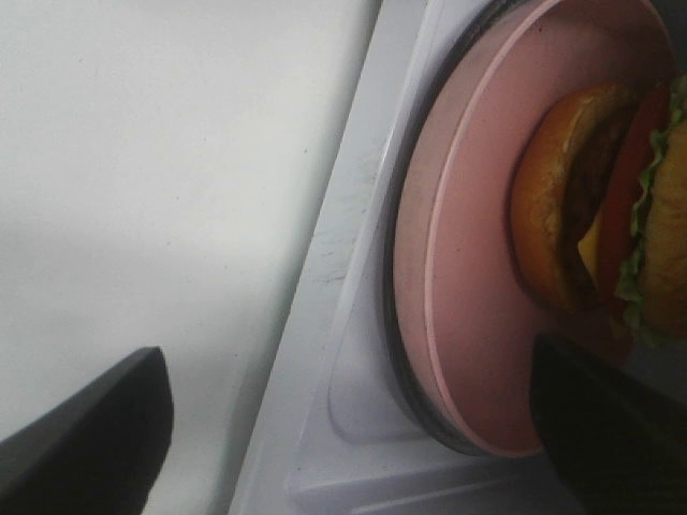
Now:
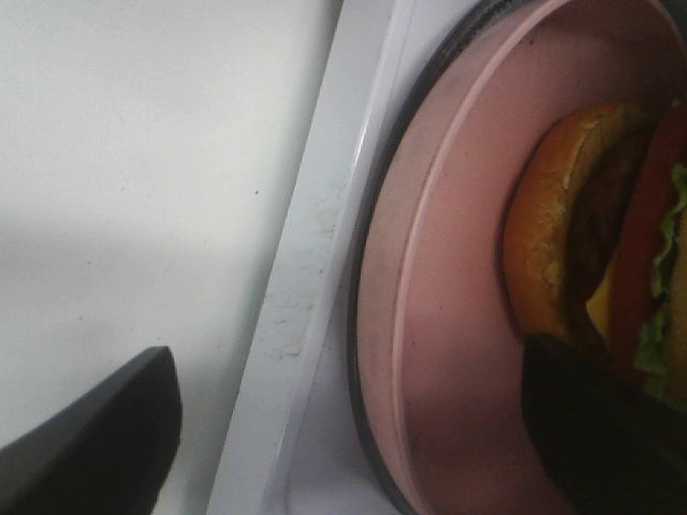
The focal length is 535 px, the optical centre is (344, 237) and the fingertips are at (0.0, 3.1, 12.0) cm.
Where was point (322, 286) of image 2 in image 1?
[364, 223]
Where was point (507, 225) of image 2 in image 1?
[514, 186]
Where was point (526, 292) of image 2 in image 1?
[529, 239]
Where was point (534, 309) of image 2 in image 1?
[534, 255]
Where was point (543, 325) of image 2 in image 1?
[542, 270]
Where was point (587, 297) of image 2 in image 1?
[579, 239]
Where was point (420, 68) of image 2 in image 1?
[450, 45]
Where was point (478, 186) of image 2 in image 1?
[492, 149]
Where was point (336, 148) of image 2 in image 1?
[379, 110]
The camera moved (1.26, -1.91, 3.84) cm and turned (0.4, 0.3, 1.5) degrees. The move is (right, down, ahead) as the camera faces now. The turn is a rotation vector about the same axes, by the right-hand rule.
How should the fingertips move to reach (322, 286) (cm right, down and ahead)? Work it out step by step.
Same point in image 1: (364, 223)
Lens distortion: small
Without the rotation = (364, 223) rotated by (-0.4, -0.3, -1.5) degrees = (361, 226)
Parallax in y = 226 - 286 = -60 px
Pixels from centre = 226 - 237 = -11 px
Depth = (focal length * move down - pixels from centre * move ahead) / parallax = (535 * (-1.91) - (-11) * 3.84) / (-60) = (-1021.85 - (-42.24)) / (-60) = -979.61 / (-60) = 16.3 cm
Right of the camera = (x - centre x) * depth / focal length = (322 - 344) * 16.3 / 535 = -0.7 cm
Down from the camera = (y - centre y) * depth / focal length = (286 - 237) * 16.3 / 535 = 1.5 cm
From the fingertips = (right, down, depth) - fingertips = (-0.7, 1.5, 16.3) - (0.0, 3.1, 12.0) = (-0.7, -1.6, 4.3) cm
Would closing now pinch that exact spot? no
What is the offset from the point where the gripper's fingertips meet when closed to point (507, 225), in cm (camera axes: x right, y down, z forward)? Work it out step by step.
Same point in image 1: (514, 186)
Lens distortion: small
Without the rotation = (514, 186) rotated by (-0.4, -0.3, -1.5) degrees = (509, 185)
Parallax in y = 185 - 225 = -40 px
Pixels from centre = 185 - 237 = -52 px
Depth = (focal length * move down - pixels from centre * move ahead) / parallax = (535 * (-1.91) - (-52) * 3.84) / (-40) = (-1021.85 - (-199.68)) / (-40) = -822.17 / (-40) = 20.6 cm
Right of the camera = (x - centre x) * depth / focal length = (507 - 344) * 20.6 / 535 = 6.3 cm
Down from the camera = (y - centre y) * depth / focal length = (225 - 237) * 20.6 / 535 = -0.5 cm
From the fingertips = (right, down, depth) - fingertips = (6.3, -0.5, 20.6) - (0.0, 3.1, 12.0) = (6.3, -3.6, 8.6) cm
Would closing now pinch that exact spot? no
